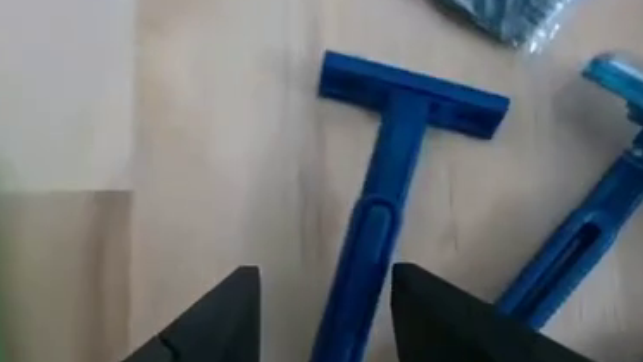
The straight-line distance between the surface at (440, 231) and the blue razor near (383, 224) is 17 mm.
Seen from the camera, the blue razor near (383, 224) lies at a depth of 104 mm.
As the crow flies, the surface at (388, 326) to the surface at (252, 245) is 32 mm.
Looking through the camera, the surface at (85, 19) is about 122 mm away.
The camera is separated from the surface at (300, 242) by 115 mm.
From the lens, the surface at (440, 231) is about 115 mm away.
